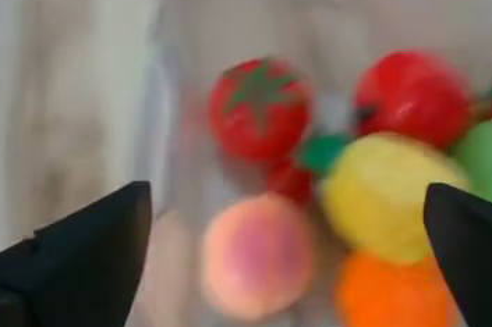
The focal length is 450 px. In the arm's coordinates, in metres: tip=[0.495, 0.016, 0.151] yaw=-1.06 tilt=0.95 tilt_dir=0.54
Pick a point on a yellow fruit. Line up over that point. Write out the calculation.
Yellow fruit: pixel (386, 167)
Spot straight below the gripper: (284, 298)
Error right in the image ≈ 0.041 m
Error up in the image ≈ 0.041 m
Image right, in the arm's axes = (cos(yaw), sin(yaw)) = (cos(-1.06), sin(-1.06)) = (0.489, -0.872)
Image up, in the arm's axes = (-sin(yaw), cos(yaw)) = (0.872, 0.489)
Move = error right × image right + error up × image up = 0.041 × (0.489, -0.872) + 0.041 × (0.872, 0.489) = (0.056, -0.016) m
New position = tip + move = (0.495, 0.016) + (0.056, -0.016) = (0.551, 0.000) m
Distance to move = √(0.056² + (-0.016)²) = 0.058 m
Already lined up (within 0.02 m)? 0.058 ≥ 0.02, so no
